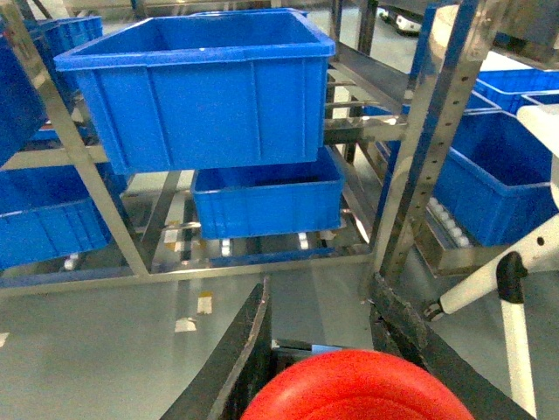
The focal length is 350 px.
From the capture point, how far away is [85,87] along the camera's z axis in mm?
453

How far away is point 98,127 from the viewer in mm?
487

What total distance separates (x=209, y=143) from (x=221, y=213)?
0.481 metres

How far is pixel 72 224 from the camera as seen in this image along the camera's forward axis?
0.942 meters

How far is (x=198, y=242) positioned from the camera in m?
1.360

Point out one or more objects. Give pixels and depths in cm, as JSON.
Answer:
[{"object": "red button", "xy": [358, 388], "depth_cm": 6.4}]

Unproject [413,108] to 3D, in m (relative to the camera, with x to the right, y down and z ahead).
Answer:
(0.239, -0.211, 0.675)

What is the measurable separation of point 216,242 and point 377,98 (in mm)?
794

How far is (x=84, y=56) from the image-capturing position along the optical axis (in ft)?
1.423

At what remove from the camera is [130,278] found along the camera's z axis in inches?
36.96

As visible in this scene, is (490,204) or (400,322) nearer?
(400,322)

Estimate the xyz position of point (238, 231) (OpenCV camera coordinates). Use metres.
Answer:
(-0.141, 0.037, 1.020)

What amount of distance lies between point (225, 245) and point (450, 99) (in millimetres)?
670

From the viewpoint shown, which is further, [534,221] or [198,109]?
[534,221]

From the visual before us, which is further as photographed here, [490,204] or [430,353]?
[490,204]

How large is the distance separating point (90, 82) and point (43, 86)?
0.185m

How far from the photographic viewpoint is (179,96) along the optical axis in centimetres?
46.7

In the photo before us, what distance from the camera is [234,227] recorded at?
1.011 meters
